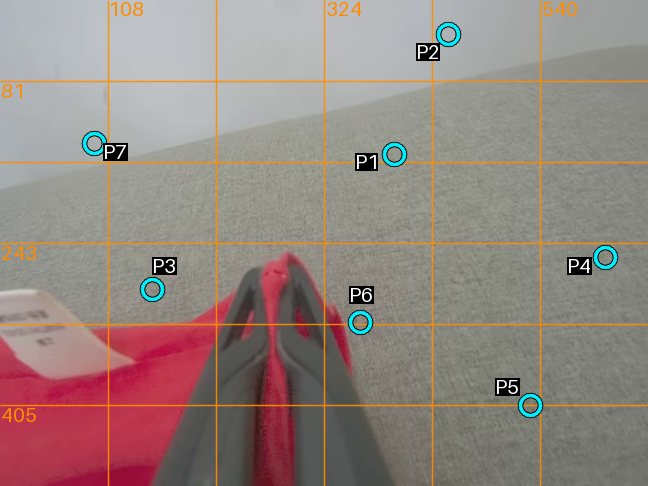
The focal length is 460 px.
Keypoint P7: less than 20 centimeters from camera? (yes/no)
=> No
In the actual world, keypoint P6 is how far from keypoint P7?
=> 41.9 centimeters
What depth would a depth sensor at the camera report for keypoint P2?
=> 44.2 centimeters
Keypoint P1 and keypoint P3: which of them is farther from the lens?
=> Keypoint P1
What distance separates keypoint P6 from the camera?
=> 16.6 centimeters
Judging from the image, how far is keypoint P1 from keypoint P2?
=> 25.1 centimeters
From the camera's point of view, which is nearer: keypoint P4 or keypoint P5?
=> Keypoint P5
